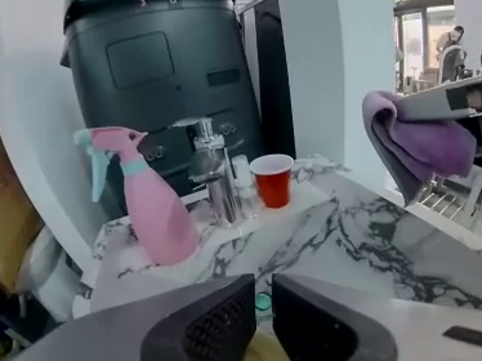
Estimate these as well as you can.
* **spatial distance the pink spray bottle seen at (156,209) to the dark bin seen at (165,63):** 42 centimetres
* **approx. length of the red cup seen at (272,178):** 9 centimetres
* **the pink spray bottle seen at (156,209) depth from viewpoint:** 22 centimetres
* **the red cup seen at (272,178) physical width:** 6 centimetres
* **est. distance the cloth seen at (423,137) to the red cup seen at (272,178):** 21 centimetres
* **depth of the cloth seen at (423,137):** 15 centimetres
